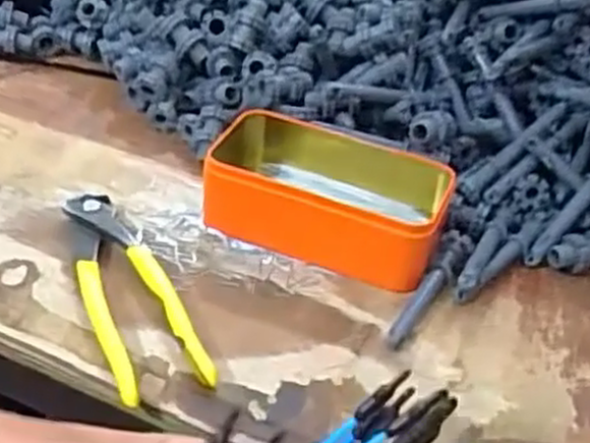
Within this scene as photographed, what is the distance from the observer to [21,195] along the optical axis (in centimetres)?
52.1

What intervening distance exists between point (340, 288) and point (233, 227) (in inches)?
3.03

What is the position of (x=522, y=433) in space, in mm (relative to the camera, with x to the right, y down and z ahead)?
(114, 107, 405)

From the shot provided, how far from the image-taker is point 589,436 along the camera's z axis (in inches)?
16.21

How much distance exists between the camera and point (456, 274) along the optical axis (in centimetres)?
48.7

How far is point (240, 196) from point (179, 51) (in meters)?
0.165

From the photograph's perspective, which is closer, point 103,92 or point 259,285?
point 259,285

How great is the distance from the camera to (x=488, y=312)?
0.474 metres

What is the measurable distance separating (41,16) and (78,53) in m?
0.040

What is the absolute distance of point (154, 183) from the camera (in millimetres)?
537

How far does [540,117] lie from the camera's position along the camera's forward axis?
1.787 ft

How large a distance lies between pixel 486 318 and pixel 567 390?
61mm

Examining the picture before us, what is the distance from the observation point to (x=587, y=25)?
536mm

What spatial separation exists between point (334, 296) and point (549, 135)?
0.185 metres

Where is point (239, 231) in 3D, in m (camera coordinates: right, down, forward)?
(-0.034, 0.007, 0.503)

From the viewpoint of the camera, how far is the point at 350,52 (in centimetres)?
57.6

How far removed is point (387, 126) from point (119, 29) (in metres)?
0.222

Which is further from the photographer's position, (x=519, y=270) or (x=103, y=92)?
(x=103, y=92)

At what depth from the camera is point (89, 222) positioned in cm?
49.5

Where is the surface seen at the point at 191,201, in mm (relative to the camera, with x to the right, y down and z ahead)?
(-67, -12, 529)
